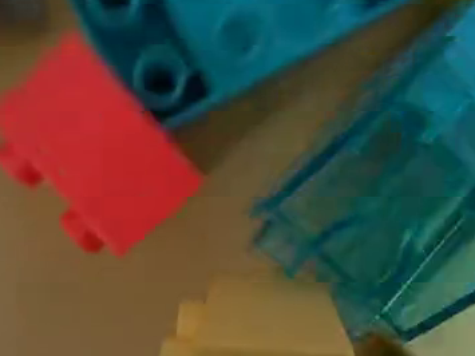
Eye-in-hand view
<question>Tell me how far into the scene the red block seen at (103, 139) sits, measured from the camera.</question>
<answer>3.0 in</answer>
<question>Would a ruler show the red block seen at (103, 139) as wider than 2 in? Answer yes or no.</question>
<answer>no</answer>
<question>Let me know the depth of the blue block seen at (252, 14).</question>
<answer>3.4 in</answer>
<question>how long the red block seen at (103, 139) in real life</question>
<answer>1.1 in</answer>
